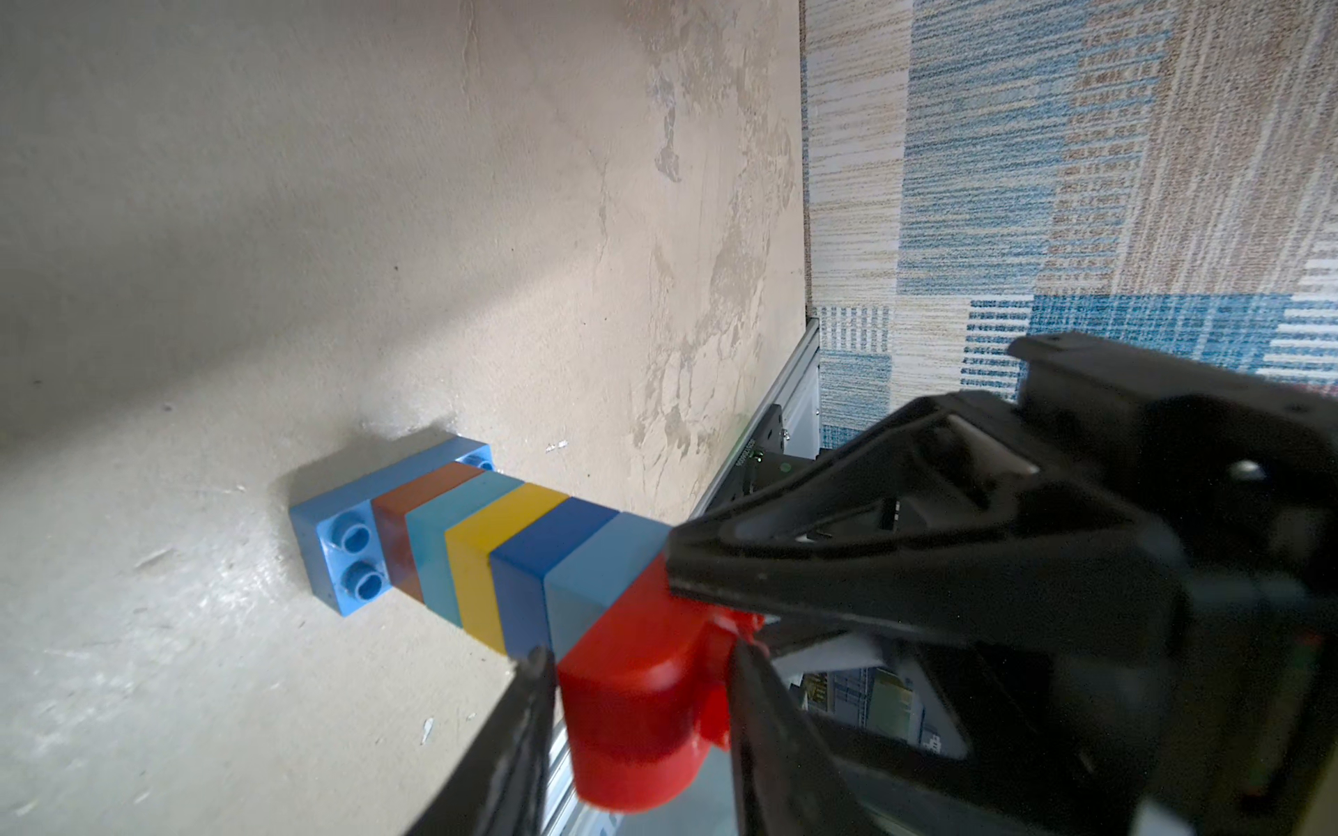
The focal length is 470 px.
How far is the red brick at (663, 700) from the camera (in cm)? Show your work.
Actual size: about 3.2 cm
Edges: (586, 632), (712, 744)
Apparent size = sqrt((712 - 586)^2 + (744 - 632)^2) = 169 px
Depth = focal length * actual size / apparent size = 470 * 3.2 / 169 = 8.9 cm
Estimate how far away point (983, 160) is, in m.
0.508
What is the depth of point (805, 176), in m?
0.607
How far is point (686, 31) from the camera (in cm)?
29.3
